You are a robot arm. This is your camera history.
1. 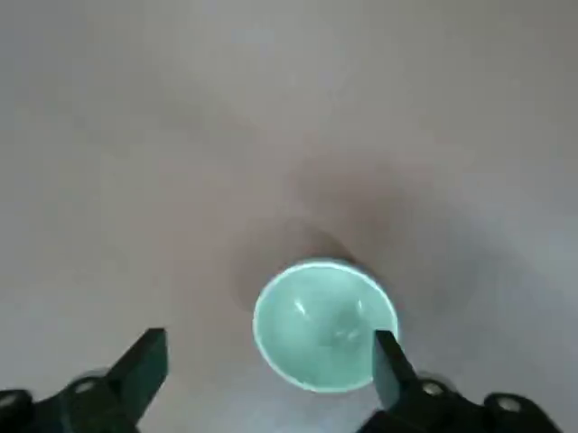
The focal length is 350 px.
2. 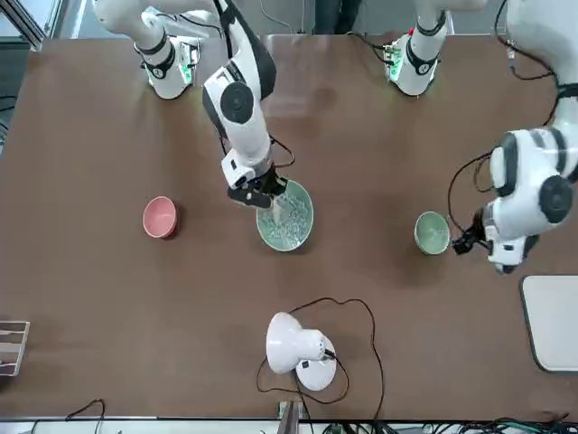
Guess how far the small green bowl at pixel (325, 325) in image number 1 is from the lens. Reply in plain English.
About 350 millimetres from the camera.
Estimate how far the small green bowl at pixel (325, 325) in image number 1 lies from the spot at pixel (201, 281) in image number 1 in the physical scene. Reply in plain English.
I get 140 millimetres.
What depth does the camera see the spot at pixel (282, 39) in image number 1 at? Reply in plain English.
I'd say 309 millimetres.
